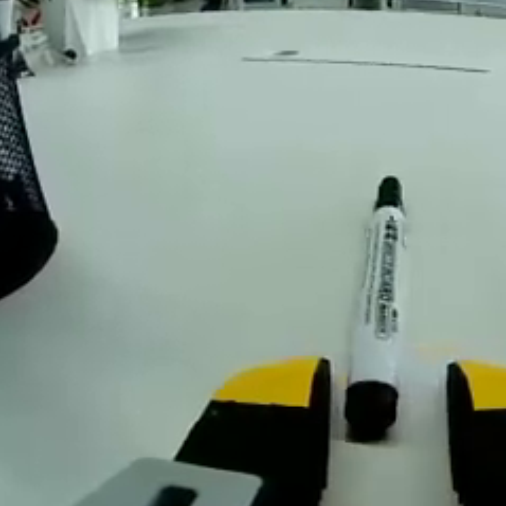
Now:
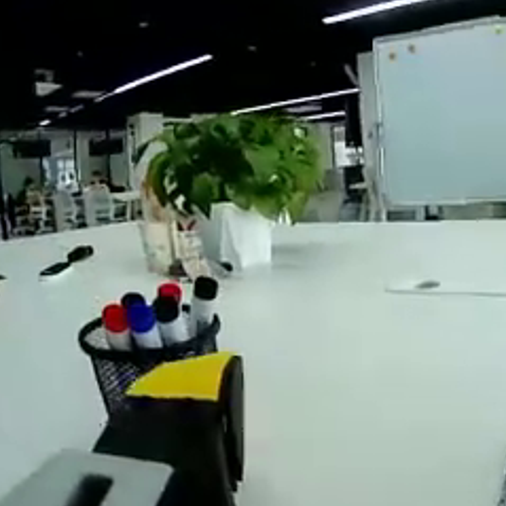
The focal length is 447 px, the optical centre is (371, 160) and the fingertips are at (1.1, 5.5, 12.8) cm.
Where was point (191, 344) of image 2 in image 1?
out of view
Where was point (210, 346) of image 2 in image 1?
[7, 83]
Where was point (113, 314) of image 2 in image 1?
out of view
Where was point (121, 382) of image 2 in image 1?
out of view
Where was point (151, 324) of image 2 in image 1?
out of view
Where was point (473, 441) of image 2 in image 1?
[332, 198]
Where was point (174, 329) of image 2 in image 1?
out of view
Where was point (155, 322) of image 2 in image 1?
out of view
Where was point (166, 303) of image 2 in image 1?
out of view
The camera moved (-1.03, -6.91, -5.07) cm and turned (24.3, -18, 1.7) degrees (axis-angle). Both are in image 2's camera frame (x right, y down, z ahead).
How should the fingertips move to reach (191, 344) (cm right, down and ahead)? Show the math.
Match in image 1: out of view, so can't triangulate
Depth by eye ≈ 20.6 cm
Right of the camera ≈ -9.4 cm
Down from the camera ≈ 9.6 cm
Offset = (right, down, depth) − fingertips = (-9.4, 9.6, 20.6) − (1.1, 5.5, 12.8) = (-10.5, 4.1, 7.8) cm
Between the fingers? no
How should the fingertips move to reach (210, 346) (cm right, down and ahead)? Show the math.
Match in image 1: (7, 83)
Lens distortion: too large to triangulate
Depth by eye ≈ 22.9 cm
Right of the camera ≈ -9.2 cm
Down from the camera ≈ 10.6 cm
Offset = (right, down, depth) − fingertips = (-9.2, 10.6, 22.9) − (1.1, 5.5, 12.8) = (-10.3, 5.1, 10.1) cm
Between the fingers? no
